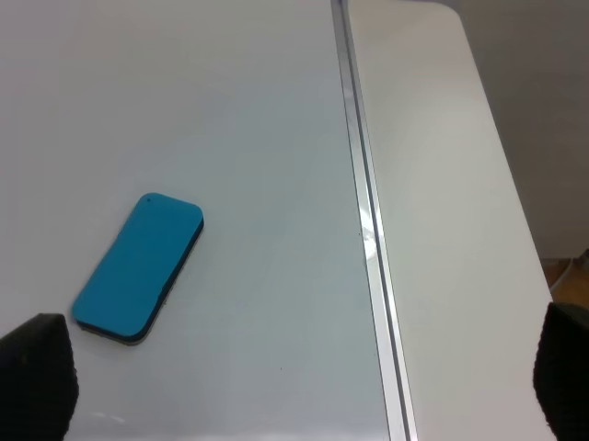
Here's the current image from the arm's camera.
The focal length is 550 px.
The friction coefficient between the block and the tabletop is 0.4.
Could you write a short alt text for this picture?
A blue and black rounded block lies on a pale table between two dark gripper fingers.
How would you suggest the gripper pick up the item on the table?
grip it across its narrow sides
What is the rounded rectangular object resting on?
a pale tabletop
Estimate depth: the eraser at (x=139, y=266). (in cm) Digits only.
37.7
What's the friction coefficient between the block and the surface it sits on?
The friction coefficient is 0.4.
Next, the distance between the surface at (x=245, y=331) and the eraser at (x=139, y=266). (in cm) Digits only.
8.4
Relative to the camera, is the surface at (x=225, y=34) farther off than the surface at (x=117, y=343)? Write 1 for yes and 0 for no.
1
